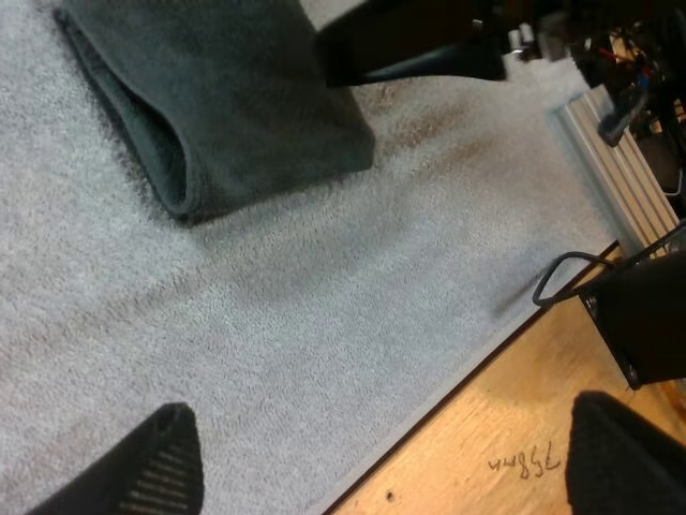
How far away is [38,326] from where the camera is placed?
0.927ft

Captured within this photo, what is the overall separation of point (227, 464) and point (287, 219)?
0.136 metres

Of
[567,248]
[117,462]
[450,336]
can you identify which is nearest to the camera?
[117,462]

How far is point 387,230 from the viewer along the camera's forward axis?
410 millimetres

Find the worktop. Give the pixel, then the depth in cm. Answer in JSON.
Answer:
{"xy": [461, 472], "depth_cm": 38.4}

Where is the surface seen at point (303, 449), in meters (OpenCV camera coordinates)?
(-0.026, 0.092, 0.335)

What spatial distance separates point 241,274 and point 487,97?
0.266 m

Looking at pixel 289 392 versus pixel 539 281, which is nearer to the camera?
pixel 289 392

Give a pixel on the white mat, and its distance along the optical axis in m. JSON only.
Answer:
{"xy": [323, 323], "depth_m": 0.363}

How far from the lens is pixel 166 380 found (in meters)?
0.306

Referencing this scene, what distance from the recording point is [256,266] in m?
0.350

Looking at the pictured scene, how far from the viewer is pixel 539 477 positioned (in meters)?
0.419

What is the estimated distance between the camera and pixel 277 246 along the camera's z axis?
36.1 cm

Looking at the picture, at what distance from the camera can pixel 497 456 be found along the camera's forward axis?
0.404 metres

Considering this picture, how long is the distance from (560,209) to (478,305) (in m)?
0.134

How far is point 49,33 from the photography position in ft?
1.066

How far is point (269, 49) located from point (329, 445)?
0.231 metres

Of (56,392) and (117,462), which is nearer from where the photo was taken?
(117,462)

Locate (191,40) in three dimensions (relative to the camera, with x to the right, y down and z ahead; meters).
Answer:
(-0.091, -0.127, 0.366)
